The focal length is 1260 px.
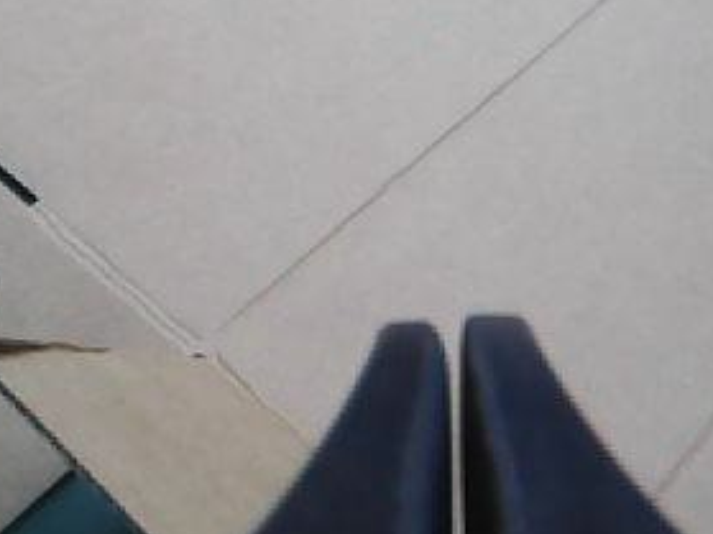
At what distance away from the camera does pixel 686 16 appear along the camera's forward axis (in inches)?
13.89

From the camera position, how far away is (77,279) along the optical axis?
31.1cm

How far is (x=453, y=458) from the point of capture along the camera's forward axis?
0.345ft

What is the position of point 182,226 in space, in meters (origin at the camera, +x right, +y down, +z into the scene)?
(-0.043, -0.010, 0.318)

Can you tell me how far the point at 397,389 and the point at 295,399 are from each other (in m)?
0.193

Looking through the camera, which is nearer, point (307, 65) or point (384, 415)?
point (384, 415)

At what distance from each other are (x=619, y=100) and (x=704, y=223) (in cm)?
4.3

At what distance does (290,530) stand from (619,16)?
0.293 m

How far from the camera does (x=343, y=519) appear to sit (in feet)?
0.282

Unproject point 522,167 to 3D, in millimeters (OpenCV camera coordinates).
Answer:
(43, -26, 326)

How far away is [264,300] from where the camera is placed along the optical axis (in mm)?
307

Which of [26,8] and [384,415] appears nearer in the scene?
[384,415]

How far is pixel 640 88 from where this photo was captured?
34.0cm

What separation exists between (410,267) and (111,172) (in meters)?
0.081

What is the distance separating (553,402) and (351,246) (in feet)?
0.708

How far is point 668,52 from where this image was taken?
0.346 m

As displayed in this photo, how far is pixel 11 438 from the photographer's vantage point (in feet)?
0.962

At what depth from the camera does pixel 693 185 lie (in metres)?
0.322

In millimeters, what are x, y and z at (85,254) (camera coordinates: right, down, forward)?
(-65, -4, 315)

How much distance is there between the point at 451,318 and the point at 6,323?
0.103 meters
